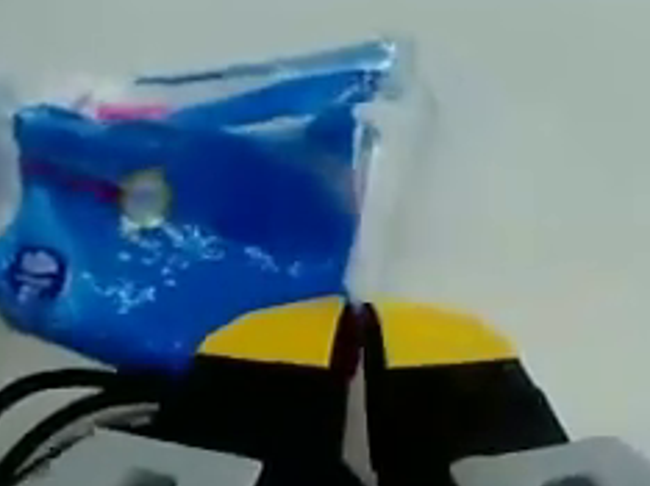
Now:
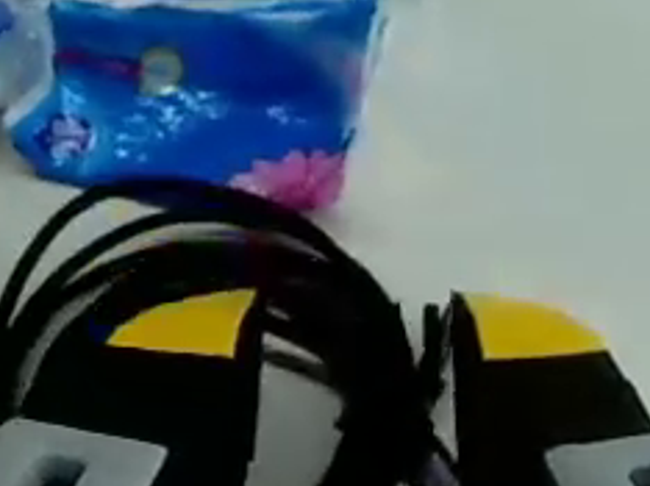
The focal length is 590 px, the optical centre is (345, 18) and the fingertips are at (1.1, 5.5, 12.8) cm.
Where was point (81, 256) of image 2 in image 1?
[29, 441]
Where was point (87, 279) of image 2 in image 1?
[37, 464]
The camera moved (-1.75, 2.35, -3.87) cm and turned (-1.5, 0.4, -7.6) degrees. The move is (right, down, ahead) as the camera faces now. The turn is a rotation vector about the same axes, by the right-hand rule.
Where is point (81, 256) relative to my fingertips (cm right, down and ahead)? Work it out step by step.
Same point in image 1: (29, 441)
Lens distortion: too large to triangulate
Depth by eye ≈ 14.9 cm
Right of the camera ≈ -7.7 cm
Down from the camera ≈ 6.9 cm
From the fingertips = (right, down, depth) − fingertips = (-7.7, 6.9, 14.9) − (1.1, 5.5, 12.8) = (-8.8, 1.4, 2.1) cm
Between the fingers? no
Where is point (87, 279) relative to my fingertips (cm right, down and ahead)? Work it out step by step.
Same point in image 1: (37, 464)
Lens distortion: too large to triangulate
Depth by eye ≈ 14.3 cm
Right of the camera ≈ -7.3 cm
Down from the camera ≈ 7.3 cm
From the fingertips = (right, down, depth) − fingertips = (-7.3, 7.3, 14.3) − (1.1, 5.5, 12.8) = (-8.4, 1.8, 1.5) cm
Between the fingers? no
